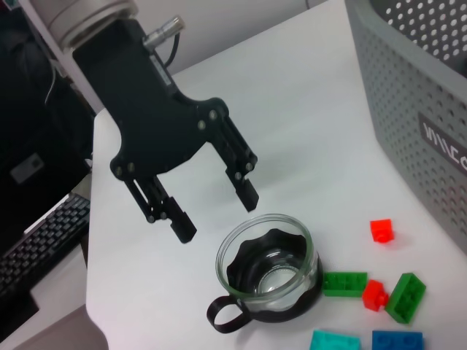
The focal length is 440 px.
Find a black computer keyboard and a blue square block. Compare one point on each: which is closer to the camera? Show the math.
Black computer keyboard: pixel (55, 236), depth ≈ 82.0 cm
Blue square block: pixel (384, 339), depth ≈ 28.8 cm
Comparison: 28.8 < 82.0
Answer: blue square block
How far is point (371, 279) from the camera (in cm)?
31.9
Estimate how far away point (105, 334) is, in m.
0.39
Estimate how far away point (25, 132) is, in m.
0.72
